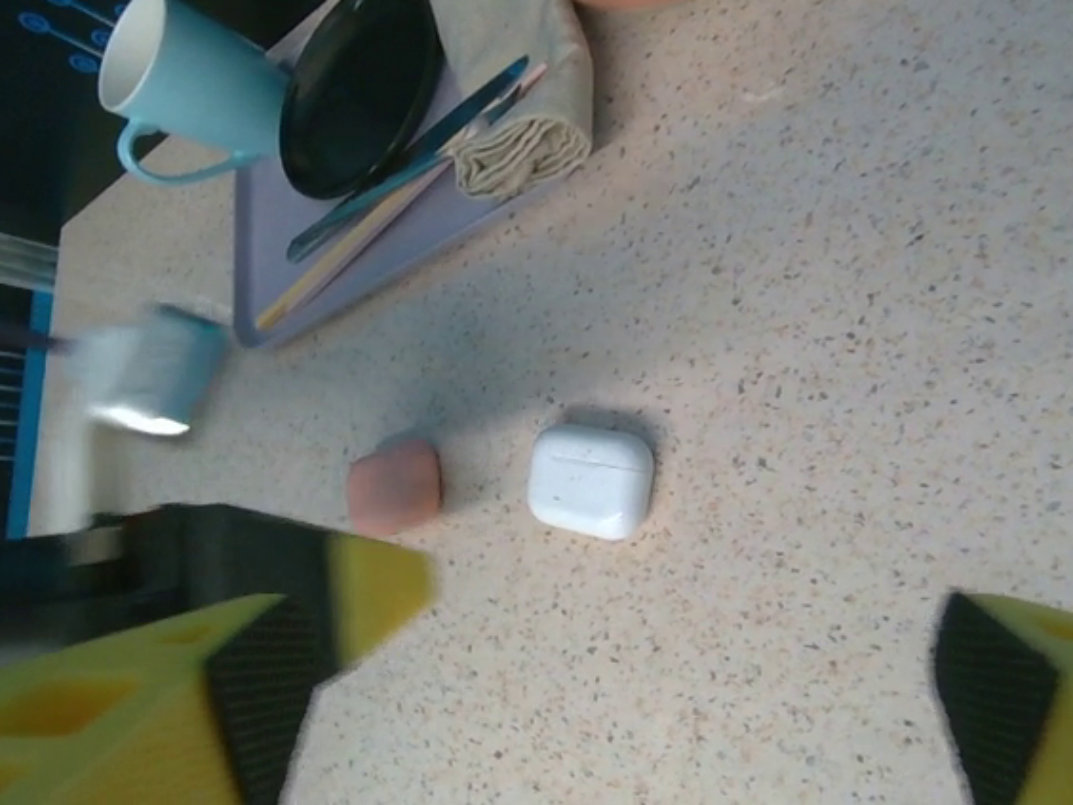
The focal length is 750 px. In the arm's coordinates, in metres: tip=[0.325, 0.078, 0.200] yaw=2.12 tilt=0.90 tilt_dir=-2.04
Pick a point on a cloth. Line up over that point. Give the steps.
Cloth: at (497, 10)
Where the gripper would land: (944, 586)
Offset right in the image ≈ -0.186 m
Offset up in the image ≈ 0.296 m
Image right, in the arm's axes = (cos(yaw), sin(yaw)) = (cos(2.12), sin(2.12)) = (-0.522, 0.853)
Image up, in the arm's axes = (-sin(yaw), cos(yaw)) = (-0.853, -0.522)
Move = offset right * image right + offset up * image up = -0.186 * (-0.522, 0.853) + 0.296 * (-0.853, -0.522) = (-0.155, -0.313) m
Target = tip + move = (0.325, 0.078) + (-0.155, -0.313) = (0.170, -0.235) m
Distance to move = sqrt((-0.155)^2 + (-0.313)^2) = 0.349 m
Already lined up (within 0.02 m)? 0.349 >= 0.02, so no
